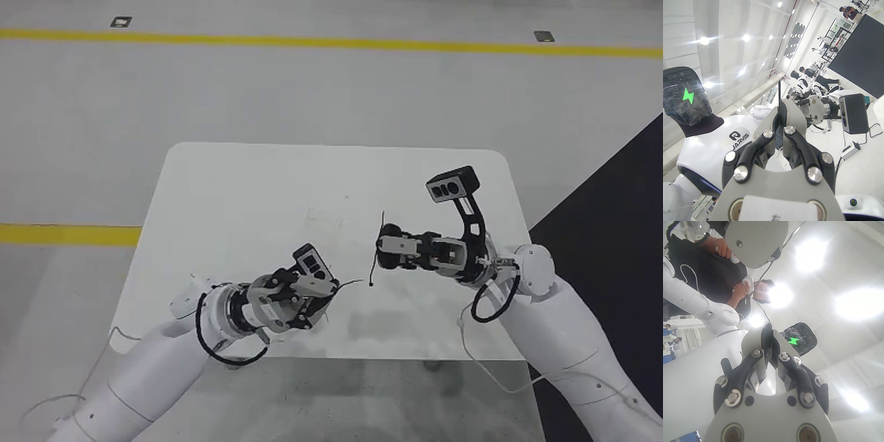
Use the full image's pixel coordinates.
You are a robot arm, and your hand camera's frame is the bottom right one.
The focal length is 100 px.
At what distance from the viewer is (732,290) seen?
29.61 inches

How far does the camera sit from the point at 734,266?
74.2cm

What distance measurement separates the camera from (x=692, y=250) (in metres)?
0.618

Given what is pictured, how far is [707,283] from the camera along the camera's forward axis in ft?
2.238

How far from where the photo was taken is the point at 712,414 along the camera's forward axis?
0.215 meters

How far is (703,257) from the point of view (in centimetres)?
63.7

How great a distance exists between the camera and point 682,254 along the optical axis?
59.8 cm

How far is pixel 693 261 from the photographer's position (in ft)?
2.029

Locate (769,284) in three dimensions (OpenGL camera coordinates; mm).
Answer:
(-44, 455, -974)

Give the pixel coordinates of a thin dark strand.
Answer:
(765, 313)
